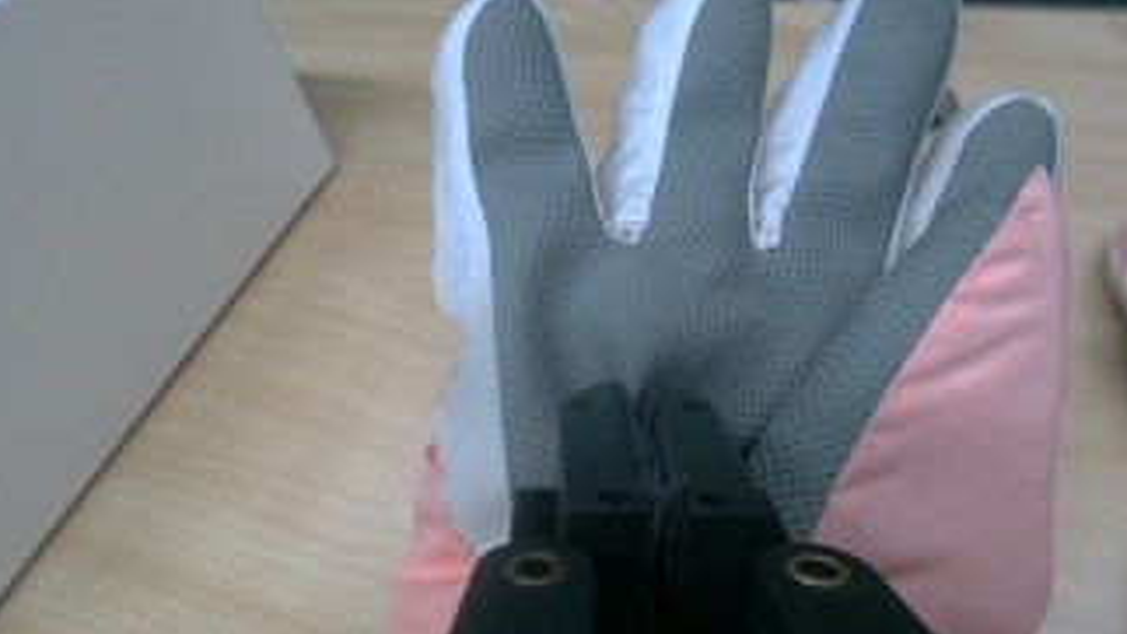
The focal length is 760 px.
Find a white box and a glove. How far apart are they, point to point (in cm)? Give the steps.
White box: pixel (75, 155), depth ≈ 26.4 cm
Glove: pixel (806, 267), depth ≈ 12.7 cm
Gap across the image ≈ 22.0 cm
Depth gap = 26.4 - 12.7 = 13.7 cm
Straight-line distance = √(gap across the image² + depth gap²) = √(22.0² + 13.7²) = 25.9 cm
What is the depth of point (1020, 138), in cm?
12.1
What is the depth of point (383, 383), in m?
0.308
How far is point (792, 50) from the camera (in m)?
0.388
